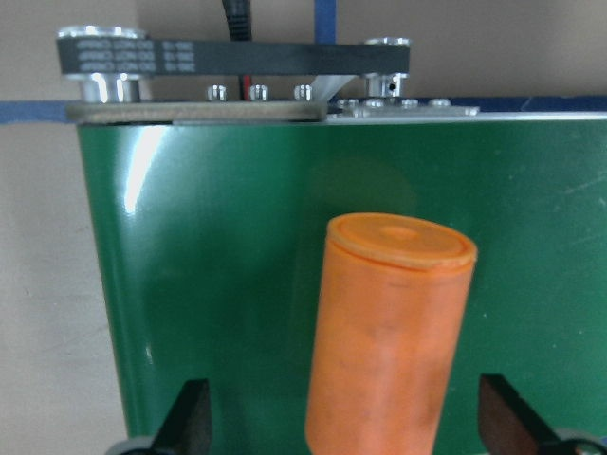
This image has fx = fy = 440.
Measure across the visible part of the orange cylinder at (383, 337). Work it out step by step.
Real span ≈ 4.5 cm
Edges: (315, 330), (455, 346)
Span in pixels = √((455 - 315)² + (346 - 330)²) = 141 px
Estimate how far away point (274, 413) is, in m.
0.17
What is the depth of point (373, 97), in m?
0.17
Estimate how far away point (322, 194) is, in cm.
15.0
